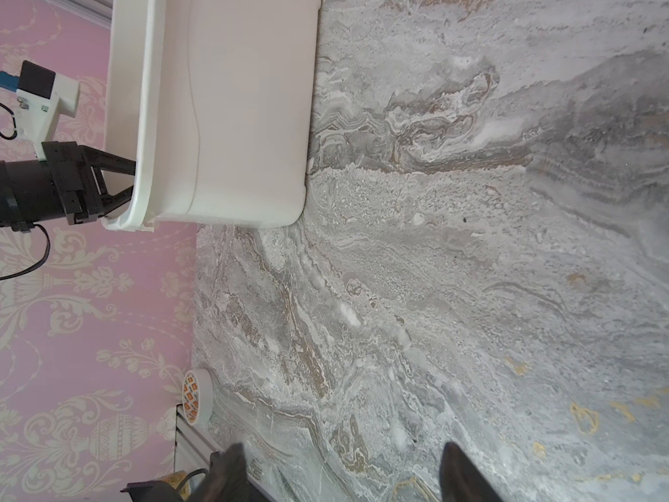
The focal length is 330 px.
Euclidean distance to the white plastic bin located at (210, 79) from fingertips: 32 cm
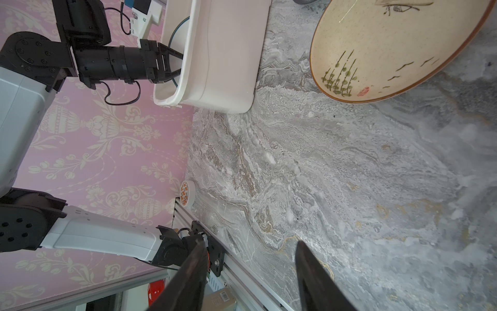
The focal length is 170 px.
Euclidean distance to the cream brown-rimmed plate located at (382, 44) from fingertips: 29 cm
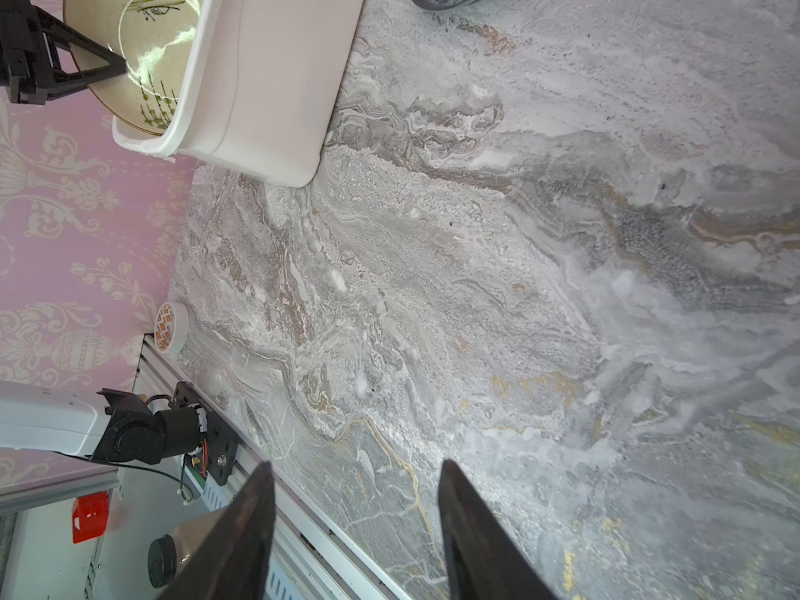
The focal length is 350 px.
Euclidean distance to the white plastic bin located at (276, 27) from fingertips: 39 cm
